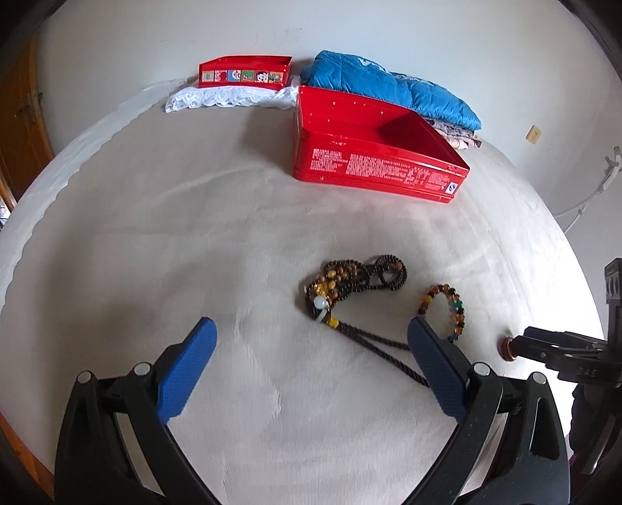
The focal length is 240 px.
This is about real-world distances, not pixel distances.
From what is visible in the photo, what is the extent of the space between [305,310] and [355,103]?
0.418 meters

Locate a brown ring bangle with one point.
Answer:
(507, 347)

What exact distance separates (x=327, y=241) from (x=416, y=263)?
99 millimetres

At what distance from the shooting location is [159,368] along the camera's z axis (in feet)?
0.215

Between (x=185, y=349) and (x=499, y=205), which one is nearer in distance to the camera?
(x=185, y=349)

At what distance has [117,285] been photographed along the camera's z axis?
0.537ft

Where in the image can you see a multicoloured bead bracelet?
(447,306)

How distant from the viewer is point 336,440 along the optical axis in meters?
0.129

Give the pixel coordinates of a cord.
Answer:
[352,284]

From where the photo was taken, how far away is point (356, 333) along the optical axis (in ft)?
0.590

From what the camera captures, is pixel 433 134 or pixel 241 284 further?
pixel 433 134

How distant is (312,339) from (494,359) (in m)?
0.197

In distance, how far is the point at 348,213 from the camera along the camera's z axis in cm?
26.4

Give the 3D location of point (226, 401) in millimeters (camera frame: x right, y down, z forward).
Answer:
(-59, 100, 135)

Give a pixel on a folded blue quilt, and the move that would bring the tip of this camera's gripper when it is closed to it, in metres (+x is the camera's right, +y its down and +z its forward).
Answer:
(393,89), offset (0.190, -0.424, 0.309)

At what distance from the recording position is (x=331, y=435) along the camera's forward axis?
0.131 metres

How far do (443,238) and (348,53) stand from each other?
698 mm

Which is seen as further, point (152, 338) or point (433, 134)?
point (433, 134)

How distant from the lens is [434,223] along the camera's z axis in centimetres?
28.6

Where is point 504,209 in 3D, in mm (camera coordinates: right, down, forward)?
(402, -97, 376)

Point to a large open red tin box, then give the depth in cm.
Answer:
(372, 151), 25.7 cm

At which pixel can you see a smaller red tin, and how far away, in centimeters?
[245, 71], 42.9 centimeters

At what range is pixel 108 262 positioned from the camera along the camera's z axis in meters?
0.174
